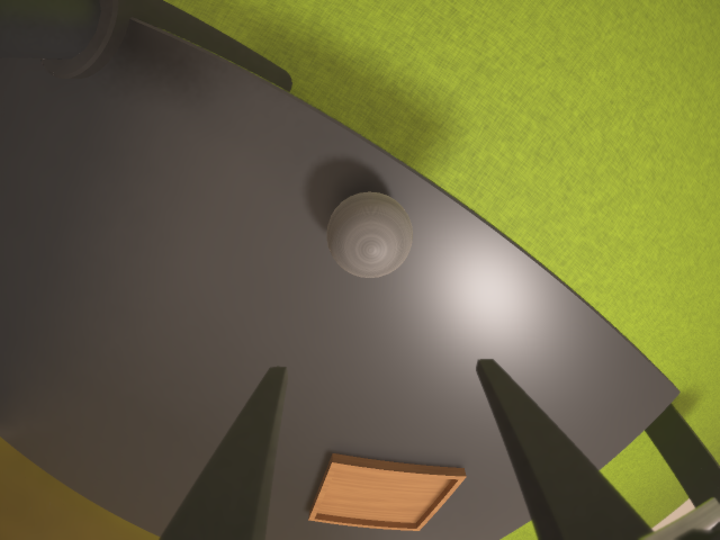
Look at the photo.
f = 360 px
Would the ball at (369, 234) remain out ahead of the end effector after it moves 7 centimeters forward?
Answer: Yep.
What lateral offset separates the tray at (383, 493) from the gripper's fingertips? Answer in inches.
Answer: It's 1.0 inches to the right.
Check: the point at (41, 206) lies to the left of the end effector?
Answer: Yep.
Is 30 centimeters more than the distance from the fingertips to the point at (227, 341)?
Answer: Yep.
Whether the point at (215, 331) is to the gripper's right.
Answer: Nope.
